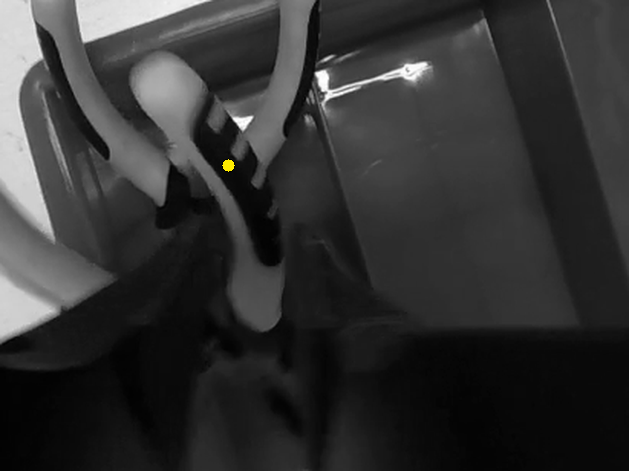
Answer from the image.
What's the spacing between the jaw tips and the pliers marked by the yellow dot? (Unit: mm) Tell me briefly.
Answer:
Looks like 30mm.
